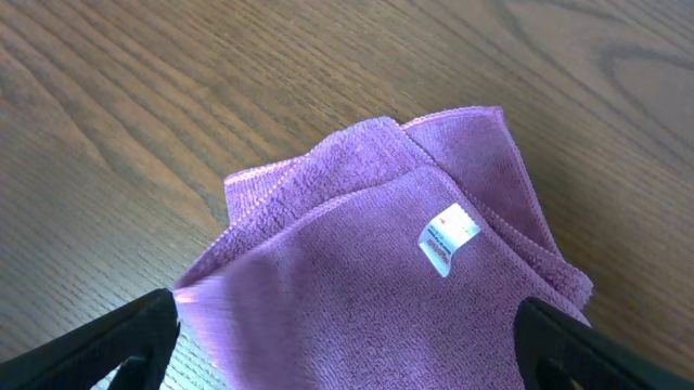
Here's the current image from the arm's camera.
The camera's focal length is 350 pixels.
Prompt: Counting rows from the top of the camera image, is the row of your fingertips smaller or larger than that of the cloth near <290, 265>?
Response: larger

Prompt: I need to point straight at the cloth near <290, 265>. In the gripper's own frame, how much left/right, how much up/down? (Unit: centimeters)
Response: 2.7 centimeters to the left, 3.4 centimeters down

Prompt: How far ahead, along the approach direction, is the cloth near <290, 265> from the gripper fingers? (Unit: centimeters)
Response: approximately 7.1 centimeters

